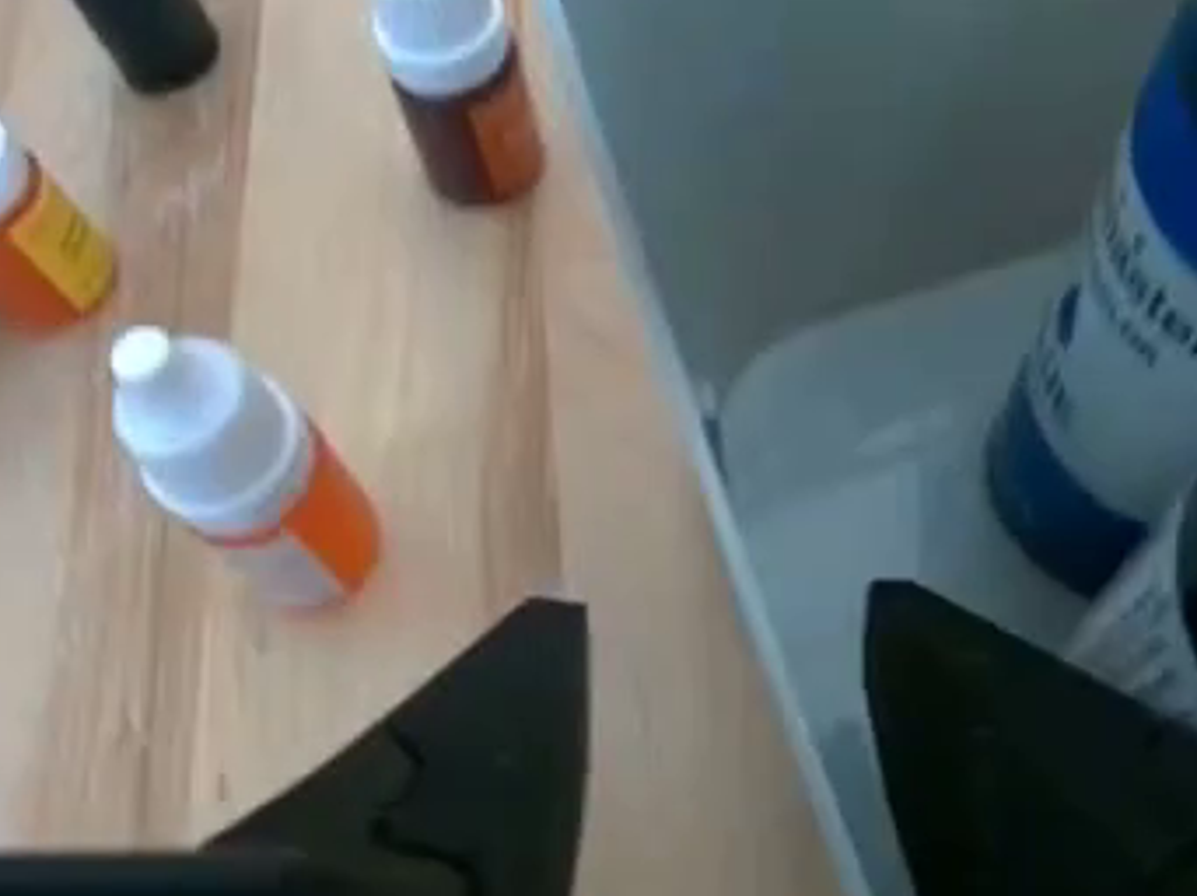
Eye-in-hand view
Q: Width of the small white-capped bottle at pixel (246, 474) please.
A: 1.7 cm
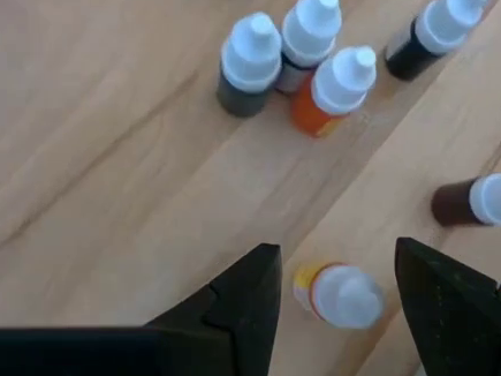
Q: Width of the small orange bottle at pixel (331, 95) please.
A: 1.7 cm
